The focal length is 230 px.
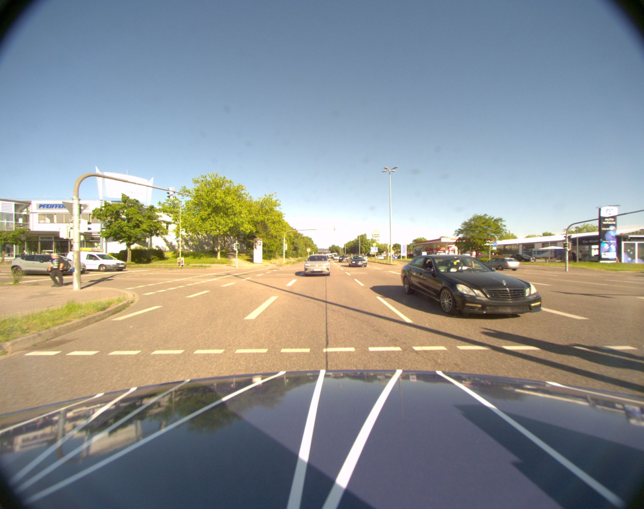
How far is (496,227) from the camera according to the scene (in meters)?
37.8

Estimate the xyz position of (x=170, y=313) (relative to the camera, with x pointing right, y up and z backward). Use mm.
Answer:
(-4582, -1701, -6797)

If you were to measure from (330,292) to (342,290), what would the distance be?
2.06ft

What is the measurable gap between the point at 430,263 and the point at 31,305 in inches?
547

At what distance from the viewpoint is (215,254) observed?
45.4 m

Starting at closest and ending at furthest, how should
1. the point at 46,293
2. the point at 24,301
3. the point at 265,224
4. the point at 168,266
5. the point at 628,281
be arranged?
1. the point at 24,301
2. the point at 46,293
3. the point at 628,281
4. the point at 168,266
5. the point at 265,224

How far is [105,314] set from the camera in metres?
6.23

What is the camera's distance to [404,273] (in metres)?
8.57

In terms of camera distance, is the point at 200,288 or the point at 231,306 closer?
the point at 231,306

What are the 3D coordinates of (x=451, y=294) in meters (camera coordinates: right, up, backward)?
(3.35, -0.98, -5.94)

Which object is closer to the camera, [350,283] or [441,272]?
[441,272]

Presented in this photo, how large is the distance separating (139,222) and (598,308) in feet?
129

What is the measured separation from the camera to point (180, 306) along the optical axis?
7.81 m

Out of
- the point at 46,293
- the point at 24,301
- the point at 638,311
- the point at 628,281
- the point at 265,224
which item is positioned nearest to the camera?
the point at 638,311

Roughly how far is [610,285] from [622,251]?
104ft

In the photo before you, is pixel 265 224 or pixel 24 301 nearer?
pixel 24 301

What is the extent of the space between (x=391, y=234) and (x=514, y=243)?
199ft

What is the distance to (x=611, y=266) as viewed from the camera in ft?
92.1

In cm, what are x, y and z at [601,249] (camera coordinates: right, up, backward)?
(3751, 100, -3052)

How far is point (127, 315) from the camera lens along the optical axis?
6.71 m

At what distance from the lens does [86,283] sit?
1350 centimetres

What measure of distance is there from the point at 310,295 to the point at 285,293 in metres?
1.32

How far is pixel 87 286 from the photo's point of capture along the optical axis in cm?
1240
